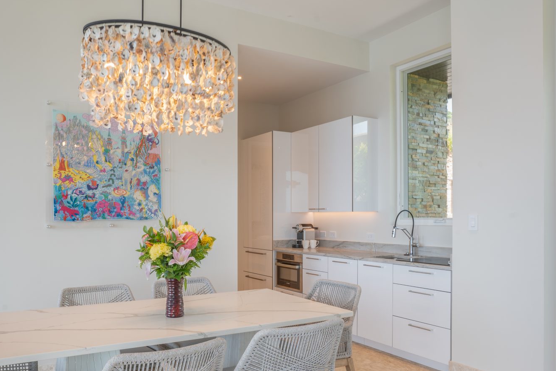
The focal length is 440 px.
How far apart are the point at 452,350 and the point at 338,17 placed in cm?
316

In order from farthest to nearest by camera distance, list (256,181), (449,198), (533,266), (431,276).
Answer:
(256,181), (449,198), (431,276), (533,266)

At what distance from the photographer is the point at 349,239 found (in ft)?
17.2

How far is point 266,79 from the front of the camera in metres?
5.28

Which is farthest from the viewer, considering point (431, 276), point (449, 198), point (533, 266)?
point (449, 198)

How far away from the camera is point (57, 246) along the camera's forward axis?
10.6ft

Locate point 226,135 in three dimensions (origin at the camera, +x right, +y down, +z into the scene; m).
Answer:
(-0.48, -0.46, 4.07)

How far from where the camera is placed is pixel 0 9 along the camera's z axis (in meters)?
3.12

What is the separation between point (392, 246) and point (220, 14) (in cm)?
288

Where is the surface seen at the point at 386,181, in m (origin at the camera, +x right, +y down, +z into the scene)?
(1.13, -0.03, 4.77)

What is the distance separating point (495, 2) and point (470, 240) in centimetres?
170

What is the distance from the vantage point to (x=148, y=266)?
2.12 m

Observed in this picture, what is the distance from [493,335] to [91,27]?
3.22 metres

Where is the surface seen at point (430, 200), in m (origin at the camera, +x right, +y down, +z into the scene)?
(1.49, 0.16, 4.49)

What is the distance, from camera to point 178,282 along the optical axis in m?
2.17

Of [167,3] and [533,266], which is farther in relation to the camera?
[167,3]

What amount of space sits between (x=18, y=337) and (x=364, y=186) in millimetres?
3688

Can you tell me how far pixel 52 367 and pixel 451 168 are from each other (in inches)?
149

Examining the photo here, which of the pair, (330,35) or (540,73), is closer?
(540,73)

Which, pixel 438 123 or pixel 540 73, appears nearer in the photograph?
pixel 540 73

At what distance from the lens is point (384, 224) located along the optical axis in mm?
4804

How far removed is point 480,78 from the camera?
11.2 feet

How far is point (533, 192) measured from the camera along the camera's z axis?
3.04 meters
